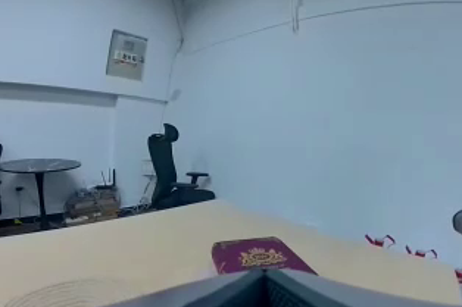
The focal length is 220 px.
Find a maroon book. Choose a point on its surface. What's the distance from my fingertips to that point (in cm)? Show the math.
Where the fingertips would meet: at (274, 263), depth ~ 11.0 cm
Maroon book: at (234, 256), depth ~ 41.9 cm
Ahead = object depth - fingertip depth = 41.9 - 11.0 = 30.9 cm
Right of the fingertips ~ -5.7 cm
Down from the fingertips ~ 13.4 cm
Straight-line distance = sqrt(ahead**2 + right**2 + down**2) = sqrt(30.9**2 + (-5.7)**2 + 13.4**2) = 34.2 cm
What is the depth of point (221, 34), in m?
2.233
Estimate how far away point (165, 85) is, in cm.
269.9
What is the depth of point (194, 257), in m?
0.544
